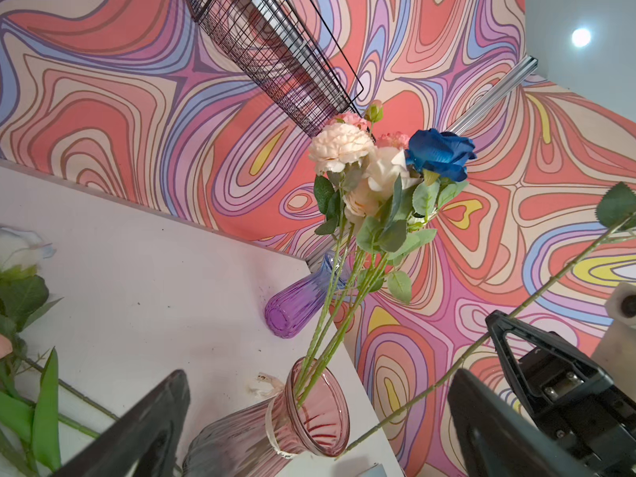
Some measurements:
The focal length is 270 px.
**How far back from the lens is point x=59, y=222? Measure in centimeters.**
Maybe 43.5 centimeters.

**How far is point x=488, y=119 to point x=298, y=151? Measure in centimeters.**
That's roughly 62.7 centimeters.

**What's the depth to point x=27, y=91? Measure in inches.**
It's 16.0 inches away.

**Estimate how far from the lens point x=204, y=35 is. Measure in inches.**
Roughly 18.0 inches.

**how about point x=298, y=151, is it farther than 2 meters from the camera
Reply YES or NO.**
NO

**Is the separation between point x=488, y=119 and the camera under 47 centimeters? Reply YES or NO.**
NO

